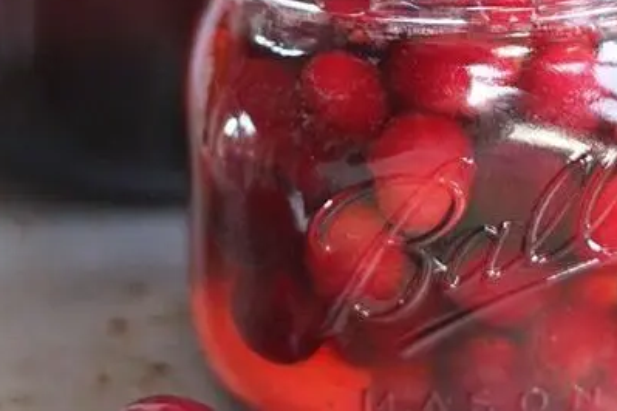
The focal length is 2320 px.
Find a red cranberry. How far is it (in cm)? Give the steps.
Location: (455, 73)
Opposite edges: (388, 76), (518, 71)
Size in pixels = sqrt((518 - 388)^2 + (76 - 71)^2) = 130 px
Real size ≈ 2.0 cm
Distance = focal length * real size / size in pixels = 2320 * 2.0 / 130 = 35.7 cm
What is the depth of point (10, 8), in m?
0.425
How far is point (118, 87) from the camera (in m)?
0.427
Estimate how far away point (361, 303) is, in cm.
35.8
